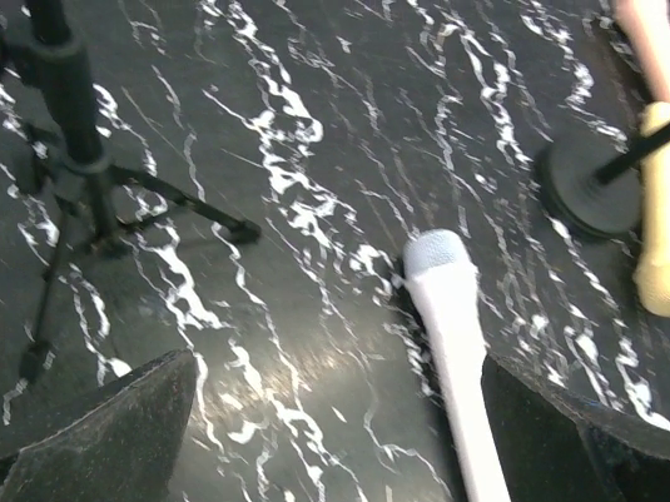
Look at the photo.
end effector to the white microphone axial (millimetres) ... 146
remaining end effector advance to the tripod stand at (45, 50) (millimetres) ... 84
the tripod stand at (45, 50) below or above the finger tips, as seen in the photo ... above
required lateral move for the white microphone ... right
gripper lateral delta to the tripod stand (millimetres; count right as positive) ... -97
